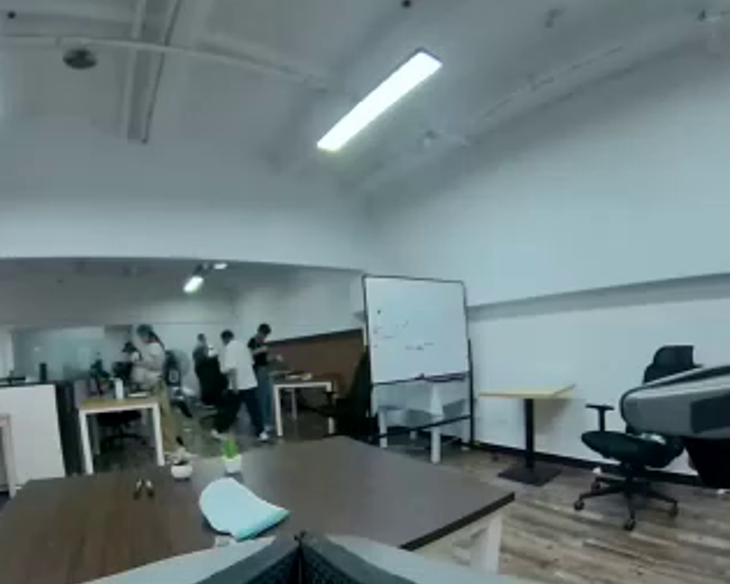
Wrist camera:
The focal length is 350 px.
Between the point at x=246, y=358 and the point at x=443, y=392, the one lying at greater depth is the point at x=246, y=358.
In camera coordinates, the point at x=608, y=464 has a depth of 2.40 meters.
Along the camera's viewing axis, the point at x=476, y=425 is 3.36 meters out.
